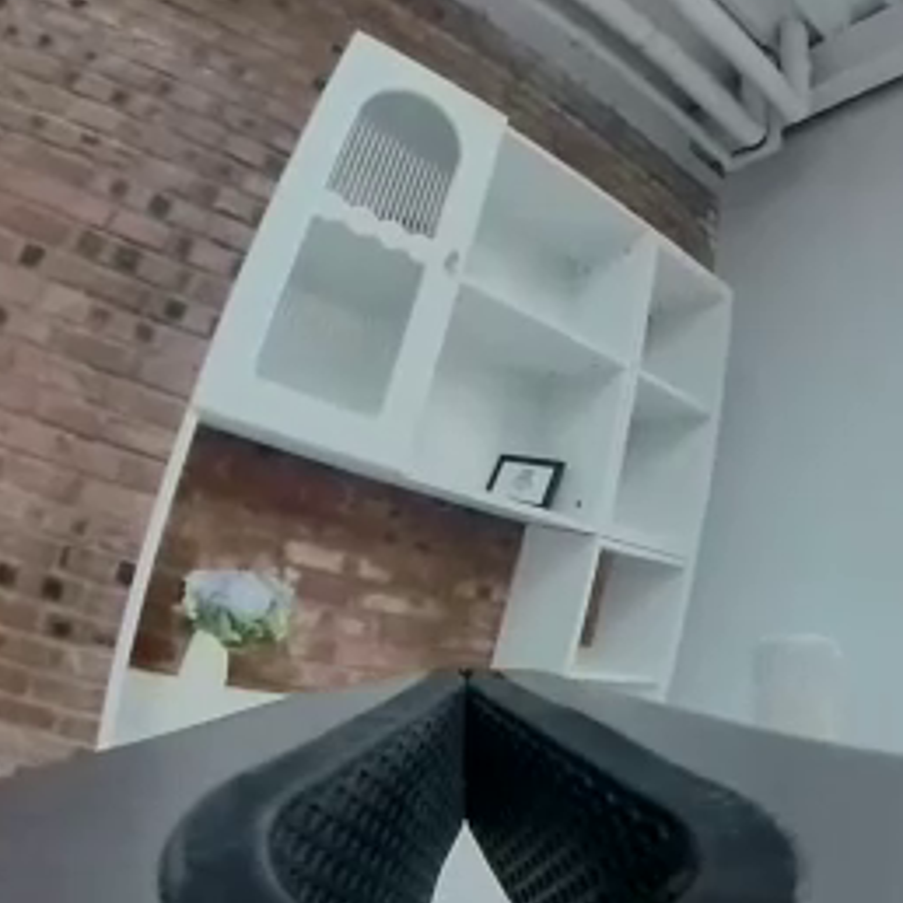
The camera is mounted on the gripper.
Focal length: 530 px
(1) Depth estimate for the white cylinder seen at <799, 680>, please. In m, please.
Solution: 0.187
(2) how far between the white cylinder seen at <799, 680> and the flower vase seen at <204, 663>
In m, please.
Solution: 0.767
